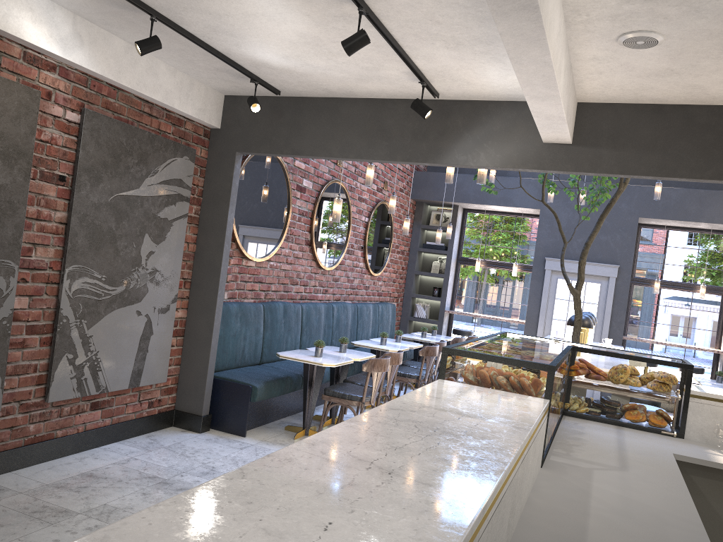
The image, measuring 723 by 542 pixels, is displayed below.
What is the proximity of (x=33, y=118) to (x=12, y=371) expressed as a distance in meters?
1.61

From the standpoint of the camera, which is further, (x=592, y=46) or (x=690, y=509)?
(x=592, y=46)

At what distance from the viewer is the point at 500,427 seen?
6.77 ft

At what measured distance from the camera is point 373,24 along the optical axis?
347cm

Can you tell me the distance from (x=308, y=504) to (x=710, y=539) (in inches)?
121

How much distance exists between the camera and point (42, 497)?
3.76 meters

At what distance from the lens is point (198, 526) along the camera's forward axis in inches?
40.3

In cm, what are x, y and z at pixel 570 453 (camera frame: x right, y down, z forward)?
(102, 86, 306)

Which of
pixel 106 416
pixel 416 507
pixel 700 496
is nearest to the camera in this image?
pixel 416 507

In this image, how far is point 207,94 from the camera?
5.35 m

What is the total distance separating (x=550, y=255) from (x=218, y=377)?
21.0ft

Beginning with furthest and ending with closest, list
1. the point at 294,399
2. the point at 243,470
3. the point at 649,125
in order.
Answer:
the point at 294,399
the point at 649,125
the point at 243,470

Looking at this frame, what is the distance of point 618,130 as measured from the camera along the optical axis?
14.3 ft

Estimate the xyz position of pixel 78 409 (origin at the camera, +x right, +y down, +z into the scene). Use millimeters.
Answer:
(-2074, 974, 4593)

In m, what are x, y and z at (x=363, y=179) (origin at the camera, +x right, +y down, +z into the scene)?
(0.04, -1.41, 9.05)

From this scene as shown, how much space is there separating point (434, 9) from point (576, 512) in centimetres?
249

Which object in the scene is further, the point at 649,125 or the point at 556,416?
the point at 649,125

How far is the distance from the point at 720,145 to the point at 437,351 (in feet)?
12.9

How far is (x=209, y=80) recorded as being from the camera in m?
5.15

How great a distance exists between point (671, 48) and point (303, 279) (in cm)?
510

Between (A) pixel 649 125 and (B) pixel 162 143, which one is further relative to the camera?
(B) pixel 162 143

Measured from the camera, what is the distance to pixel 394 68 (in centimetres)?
426

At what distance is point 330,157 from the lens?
517cm
